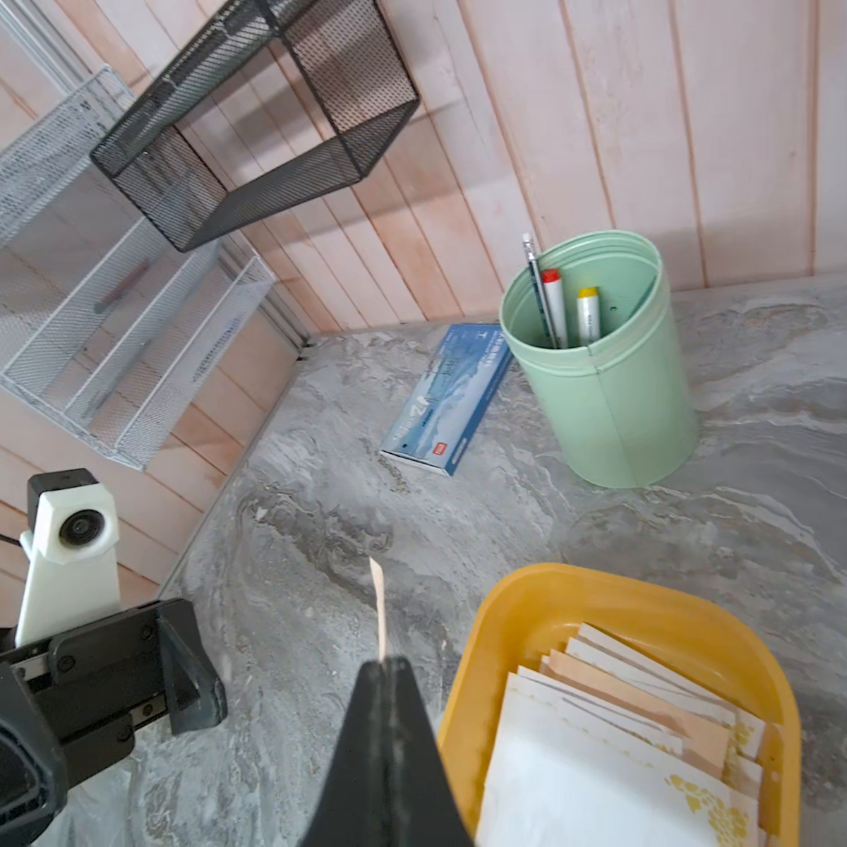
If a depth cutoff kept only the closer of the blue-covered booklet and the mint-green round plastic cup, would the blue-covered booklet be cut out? yes
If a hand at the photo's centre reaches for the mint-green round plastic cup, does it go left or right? right
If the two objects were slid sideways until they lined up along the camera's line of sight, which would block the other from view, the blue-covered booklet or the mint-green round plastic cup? the mint-green round plastic cup
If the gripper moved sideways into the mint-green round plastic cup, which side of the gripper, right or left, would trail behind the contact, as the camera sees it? left
